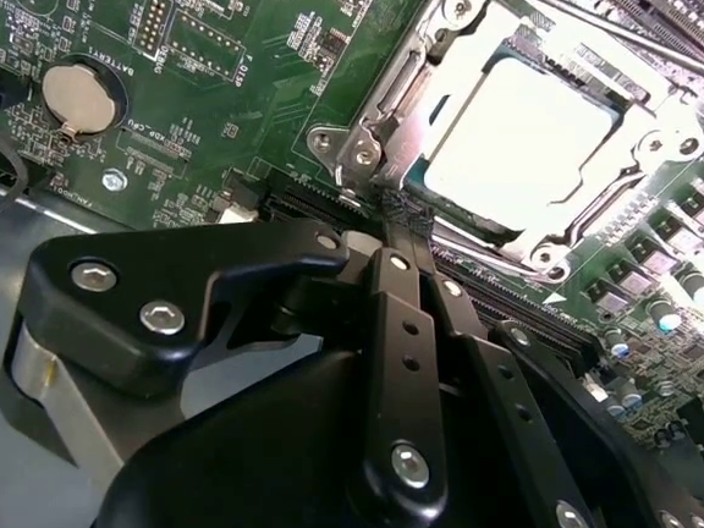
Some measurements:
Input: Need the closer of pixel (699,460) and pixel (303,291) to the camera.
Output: Should be pixel (303,291).
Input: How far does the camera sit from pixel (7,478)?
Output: Roughly 9.4 inches from the viewpoint.
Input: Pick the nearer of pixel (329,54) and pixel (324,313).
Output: Looks like pixel (324,313).
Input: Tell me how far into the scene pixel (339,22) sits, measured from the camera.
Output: 5.0 inches.
